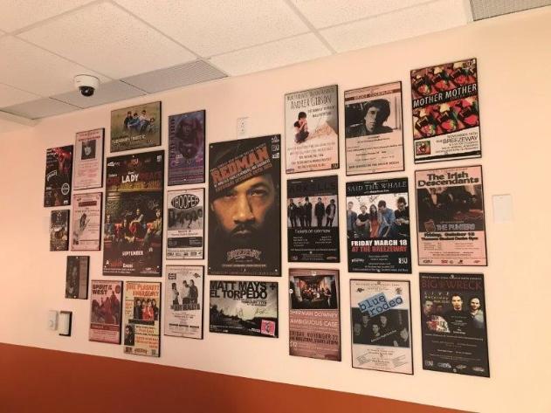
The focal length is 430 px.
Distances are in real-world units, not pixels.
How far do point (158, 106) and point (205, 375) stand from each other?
186cm

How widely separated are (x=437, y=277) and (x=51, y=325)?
2.86m

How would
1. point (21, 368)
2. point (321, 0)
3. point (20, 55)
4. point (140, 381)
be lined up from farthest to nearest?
point (21, 368) → point (140, 381) → point (20, 55) → point (321, 0)

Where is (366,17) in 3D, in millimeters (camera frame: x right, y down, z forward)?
(441, -916, 2080)

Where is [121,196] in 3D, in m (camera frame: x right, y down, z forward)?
(-1.13, -0.08, 3.14)

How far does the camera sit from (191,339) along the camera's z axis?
276 cm

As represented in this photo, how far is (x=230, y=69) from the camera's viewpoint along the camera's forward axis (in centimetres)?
267

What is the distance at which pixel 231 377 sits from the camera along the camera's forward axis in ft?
8.50

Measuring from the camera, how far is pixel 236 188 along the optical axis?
8.91 ft

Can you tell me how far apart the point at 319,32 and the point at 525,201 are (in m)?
1.30

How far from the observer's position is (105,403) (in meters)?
3.03

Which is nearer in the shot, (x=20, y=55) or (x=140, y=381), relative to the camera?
(x=20, y=55)

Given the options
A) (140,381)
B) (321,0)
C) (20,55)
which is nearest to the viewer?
(321,0)

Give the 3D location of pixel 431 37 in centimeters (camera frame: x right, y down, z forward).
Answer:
(82, -89, 224)

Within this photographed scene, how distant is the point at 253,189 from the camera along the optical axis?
2.66 meters

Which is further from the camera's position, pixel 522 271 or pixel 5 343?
pixel 5 343

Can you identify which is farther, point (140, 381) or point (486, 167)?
point (140, 381)

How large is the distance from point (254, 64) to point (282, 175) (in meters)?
0.70

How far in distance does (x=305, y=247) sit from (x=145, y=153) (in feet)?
4.61

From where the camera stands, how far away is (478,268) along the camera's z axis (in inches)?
80.7

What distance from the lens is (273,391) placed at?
2445mm

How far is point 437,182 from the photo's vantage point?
217cm

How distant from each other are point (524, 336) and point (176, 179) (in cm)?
219
